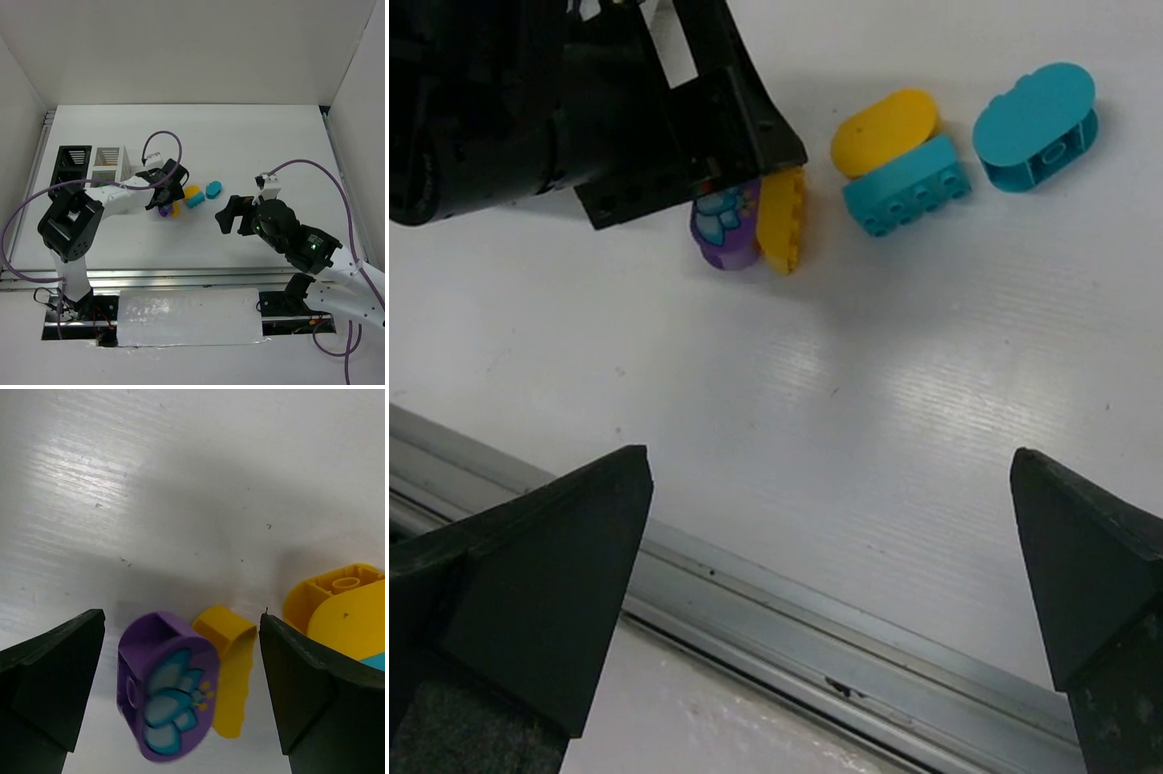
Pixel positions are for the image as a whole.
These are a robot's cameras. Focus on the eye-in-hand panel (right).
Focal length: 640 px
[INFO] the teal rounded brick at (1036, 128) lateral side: right
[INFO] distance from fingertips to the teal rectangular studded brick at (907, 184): 22.3 centimeters
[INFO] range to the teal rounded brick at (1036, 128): 30.9 centimeters
